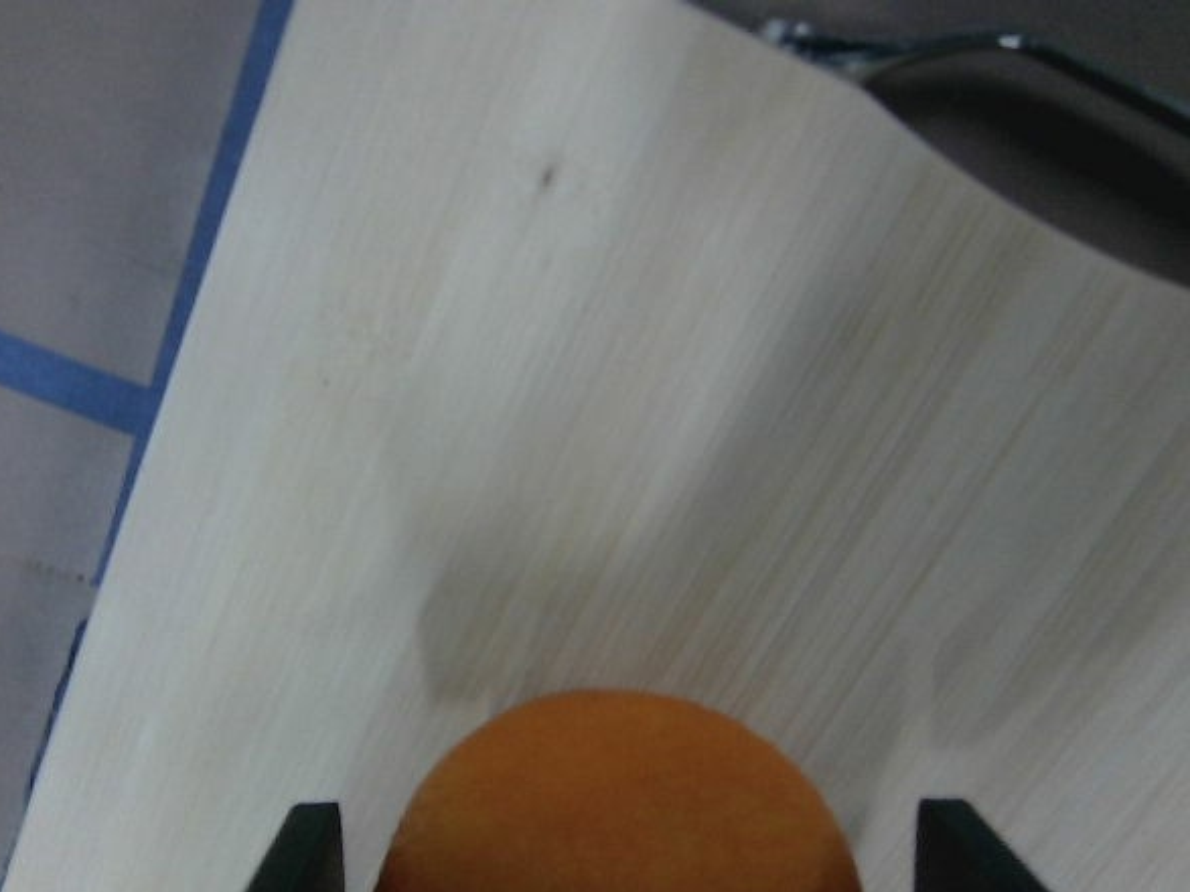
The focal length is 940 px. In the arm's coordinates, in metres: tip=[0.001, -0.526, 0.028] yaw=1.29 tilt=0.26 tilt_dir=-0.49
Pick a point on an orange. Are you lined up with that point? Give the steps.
Orange: at (603, 832)
Where the gripper would land: (618, 786)
Gap right in the picture ≈ -0.003 m
Gap up in the picture ≈ 0.029 m, ignoring height (the point only appears below the landing spot because of the viewpoint)
Picture right, in the arm's axes = (cos(yaw), sin(yaw)) = (cos(1.29), sin(1.29)) = (0.277, 0.961)
Picture up, in the arm's axes = (-sin(yaw), cos(yaw)) = (-0.961, 0.277)
Move = gap right × picture right + gap up × picture up = -0.003 × (0.277, 0.961) + 0.029 × (-0.961, 0.277) = (-0.029, 0.005) m
New position = tip + move = (0.001, -0.526) + (-0.029, 0.005) = (-0.028, -0.521) m
Distance to move = √((-0.029)² + 0.005²) = 0.029 m
Lined up (within 0.02 m)? 0.029 ≥ 0.02, so no
